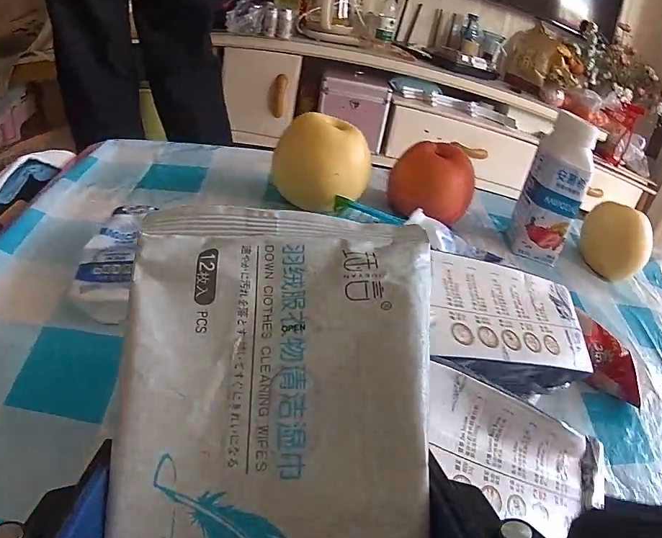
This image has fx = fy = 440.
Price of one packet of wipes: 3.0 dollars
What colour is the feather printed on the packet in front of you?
The feather is blue.

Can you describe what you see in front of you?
A packet of cleaning wipes is held up close above a table with a checked cloth, with fruit, a bottle and other packets behind it, and a person in dark trousers and a cluttered cabinet in the background.

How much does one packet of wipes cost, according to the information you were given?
One packet of wipes costs 3.0 dollars.

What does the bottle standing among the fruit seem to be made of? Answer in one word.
Plastic

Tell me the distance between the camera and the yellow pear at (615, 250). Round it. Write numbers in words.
Thirty-eight centimetres.

